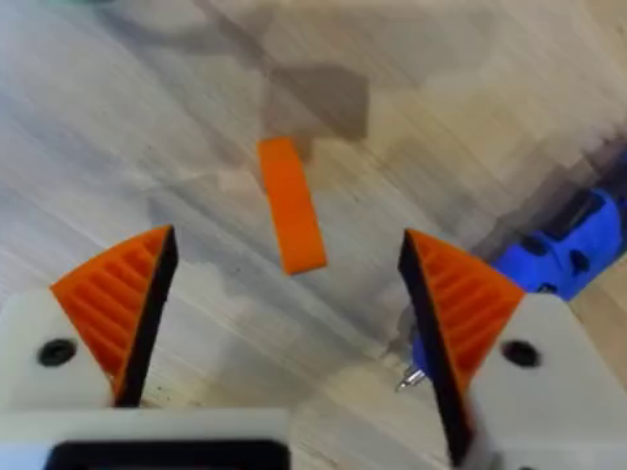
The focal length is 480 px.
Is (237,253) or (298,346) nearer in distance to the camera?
(237,253)

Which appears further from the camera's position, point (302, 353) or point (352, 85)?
point (302, 353)

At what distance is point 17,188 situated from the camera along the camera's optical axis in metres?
0.263

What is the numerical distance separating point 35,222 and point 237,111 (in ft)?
0.447

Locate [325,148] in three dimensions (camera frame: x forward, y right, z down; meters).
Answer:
(0.282, 0.007, -0.051)

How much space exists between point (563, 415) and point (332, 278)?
19.6cm

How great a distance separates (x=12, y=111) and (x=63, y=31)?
52mm

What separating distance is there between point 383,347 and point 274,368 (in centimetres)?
7.9

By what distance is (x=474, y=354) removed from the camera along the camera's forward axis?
158 mm

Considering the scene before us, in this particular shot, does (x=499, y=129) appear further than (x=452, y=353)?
Yes

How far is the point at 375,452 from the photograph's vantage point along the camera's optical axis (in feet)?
1.291

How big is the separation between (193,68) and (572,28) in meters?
0.212

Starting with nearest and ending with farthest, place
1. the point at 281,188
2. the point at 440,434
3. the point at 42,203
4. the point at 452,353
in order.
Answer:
the point at 452,353 → the point at 281,188 → the point at 42,203 → the point at 440,434

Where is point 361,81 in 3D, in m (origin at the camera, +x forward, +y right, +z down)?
(0.269, 0.026, -0.086)

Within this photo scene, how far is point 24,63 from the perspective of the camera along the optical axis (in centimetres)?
23.8

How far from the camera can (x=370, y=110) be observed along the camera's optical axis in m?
0.277

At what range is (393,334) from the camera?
34.6cm

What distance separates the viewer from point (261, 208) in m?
0.291

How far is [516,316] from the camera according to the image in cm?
16.7

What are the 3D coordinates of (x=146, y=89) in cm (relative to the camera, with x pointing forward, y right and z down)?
(25.3, -9.0, -7.9)

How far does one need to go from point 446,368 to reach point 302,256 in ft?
0.258

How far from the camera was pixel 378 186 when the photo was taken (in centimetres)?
29.6

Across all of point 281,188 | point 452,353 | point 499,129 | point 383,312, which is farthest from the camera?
point 383,312
